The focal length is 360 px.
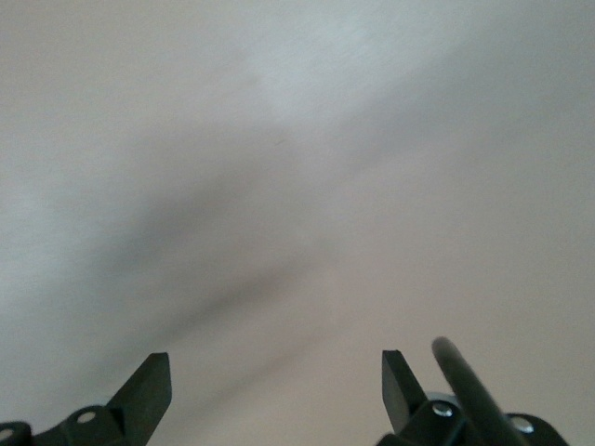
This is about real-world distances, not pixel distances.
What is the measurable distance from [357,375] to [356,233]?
158mm

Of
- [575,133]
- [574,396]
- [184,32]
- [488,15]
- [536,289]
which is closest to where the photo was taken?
[184,32]

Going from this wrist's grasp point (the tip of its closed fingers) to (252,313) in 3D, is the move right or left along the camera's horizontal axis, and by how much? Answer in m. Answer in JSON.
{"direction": "left", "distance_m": 0.035}

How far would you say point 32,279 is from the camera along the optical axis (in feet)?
1.018

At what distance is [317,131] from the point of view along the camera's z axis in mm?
304

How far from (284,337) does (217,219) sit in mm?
136

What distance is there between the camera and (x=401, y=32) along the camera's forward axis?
0.290 metres

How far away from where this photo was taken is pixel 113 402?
11.5cm

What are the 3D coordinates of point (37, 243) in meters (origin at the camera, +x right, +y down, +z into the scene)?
(-0.223, 0.017, 0.303)

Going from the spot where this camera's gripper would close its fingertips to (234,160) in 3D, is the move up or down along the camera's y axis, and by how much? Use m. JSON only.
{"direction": "up", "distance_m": 0.114}

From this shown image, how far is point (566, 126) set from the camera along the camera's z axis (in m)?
0.329

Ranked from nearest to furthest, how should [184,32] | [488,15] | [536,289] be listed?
[184,32] → [488,15] → [536,289]

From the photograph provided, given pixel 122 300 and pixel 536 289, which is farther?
pixel 536 289

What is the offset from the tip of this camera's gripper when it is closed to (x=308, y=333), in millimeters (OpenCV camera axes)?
(19, 48, 193)

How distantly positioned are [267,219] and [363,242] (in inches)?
3.66

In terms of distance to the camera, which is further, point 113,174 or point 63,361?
point 63,361

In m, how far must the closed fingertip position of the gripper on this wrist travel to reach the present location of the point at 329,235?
0.179

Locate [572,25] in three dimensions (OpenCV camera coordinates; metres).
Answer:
(0.232, -0.169, 0.304)

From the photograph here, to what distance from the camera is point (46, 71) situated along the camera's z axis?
0.880 ft

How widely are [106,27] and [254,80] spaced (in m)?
0.114

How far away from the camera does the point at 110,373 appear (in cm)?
34.4

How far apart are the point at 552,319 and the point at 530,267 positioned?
2.91 inches

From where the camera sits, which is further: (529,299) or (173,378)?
(529,299)

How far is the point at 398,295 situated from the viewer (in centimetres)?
35.7

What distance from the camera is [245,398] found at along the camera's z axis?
1.214 ft

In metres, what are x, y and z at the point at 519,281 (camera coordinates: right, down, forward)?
(0.227, 0.059, 0.369)

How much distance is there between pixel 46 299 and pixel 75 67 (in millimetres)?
200
